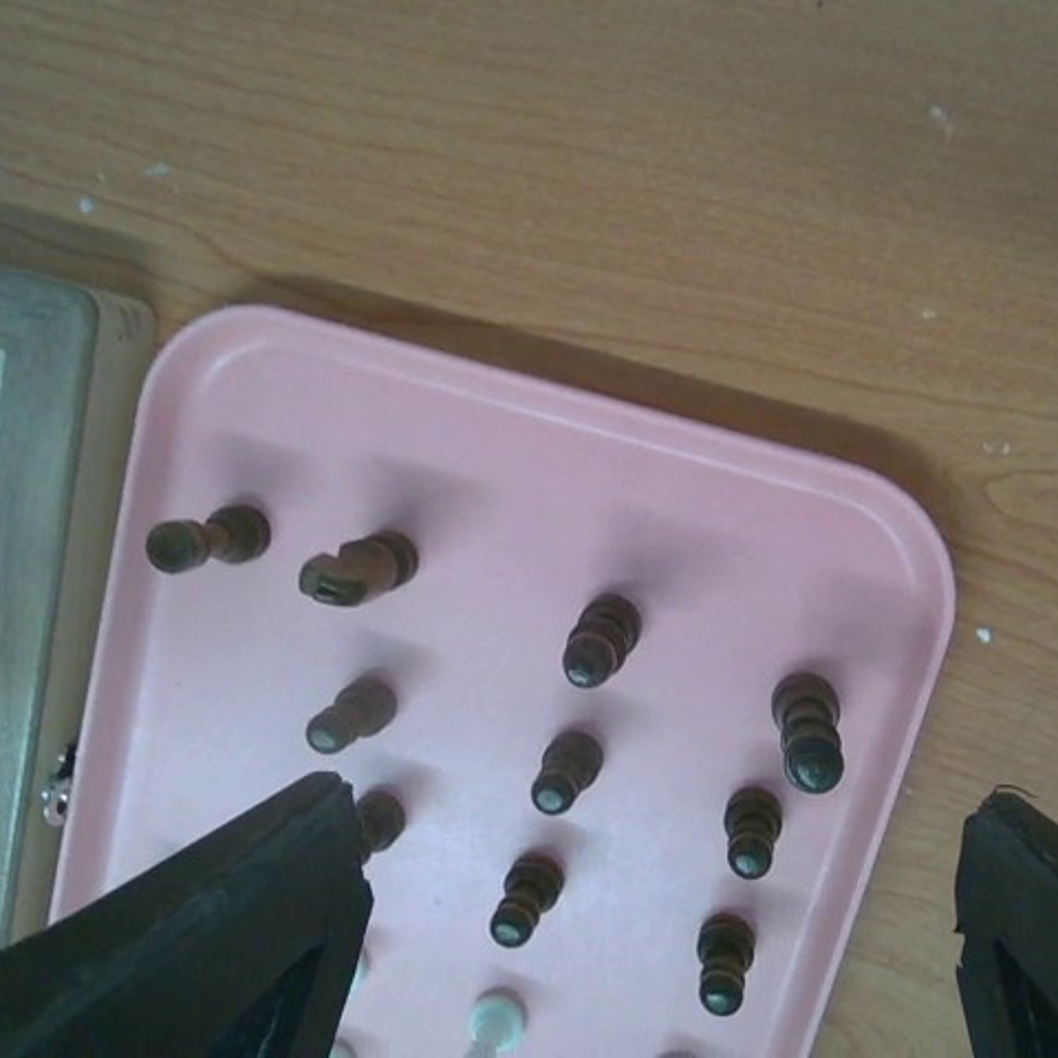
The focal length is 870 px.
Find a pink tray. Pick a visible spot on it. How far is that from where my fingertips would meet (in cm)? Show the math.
Where the fingertips would meet: at (666, 833), depth ≈ 9.5 cm
Pink tray: at (772, 560), depth ≈ 22.5 cm
Forward = object depth − fingertip depth = 22.5 − 9.5 = 13.0 cm
Right of the fingertips ≈ 2.9 cm
Down from the fingertips ≈ -2.5 cm
Straight-line distance = √(forward² + right² + down²) = √(13.0² + 2.9² + (-2.5)²) = 13.6 cm
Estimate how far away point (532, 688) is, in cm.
23.8
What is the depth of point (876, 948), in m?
0.236
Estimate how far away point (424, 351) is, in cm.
22.1
